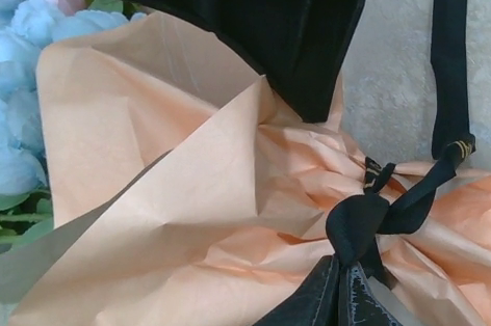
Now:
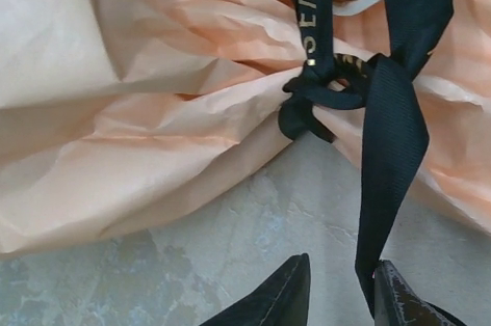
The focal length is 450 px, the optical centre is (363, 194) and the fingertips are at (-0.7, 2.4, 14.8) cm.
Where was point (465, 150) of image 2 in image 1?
out of view
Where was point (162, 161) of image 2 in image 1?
[257, 292]
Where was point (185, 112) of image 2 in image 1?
[287, 254]
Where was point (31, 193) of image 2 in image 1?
[139, 306]
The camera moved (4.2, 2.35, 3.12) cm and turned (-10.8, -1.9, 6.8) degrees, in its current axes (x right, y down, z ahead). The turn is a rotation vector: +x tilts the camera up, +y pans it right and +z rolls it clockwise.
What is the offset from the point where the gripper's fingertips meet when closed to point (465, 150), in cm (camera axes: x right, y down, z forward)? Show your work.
Same point in image 1: out of view, so can't triangulate
Depth by eye ~ 17.1 cm
Right of the camera = (x - centre x) * depth / focal length = (465 - 363) * 17.1 / 450 = 3.9 cm
Down from the camera = (y - centre y) * depth / focal length = (150 - 194) * 17.1 / 450 = -1.7 cm
From the fingertips = (right, down, depth) - fingertips = (3.9, -1.7, 17.1) - (-0.7, 2.4, 14.8) = (4.6, -4.1, 2.3) cm
Between the fingers? no
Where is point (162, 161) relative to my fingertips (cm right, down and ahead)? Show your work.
Same point in image 1: (257, 292)
Lens distortion: small
Corrected for the turn = (257, 292) rotated by (10.8, 1.9, -6.8) degrees = (282, 216)
Disparity in x = 282 - 162 = 120 px
Pixels from centre = 282 - 363 = -81 px
Depth = (focal length * move right - pixels from centre * move ahead) / disparity = (450 * 4.2 - (-81) * 3.12) / 120 = (1890 - (-252.72)) / 120 = 2142.72 / 120 = 17.9 cm
Right of the camera = (x - centre x) * depth / focal length = (162 - 363) * 17.9 / 450 = -8.0 cm
Down from the camera = (y - centre y) * depth / focal length = (161 - 194) * 17.9 / 450 = -1.3 cm
From the fingertips = (right, down, depth) - fingertips = (-8.0, -1.3, 17.9) - (-0.7, 2.4, 14.8) = (-7.3, -3.7, 3.1) cm
Between the fingers? no
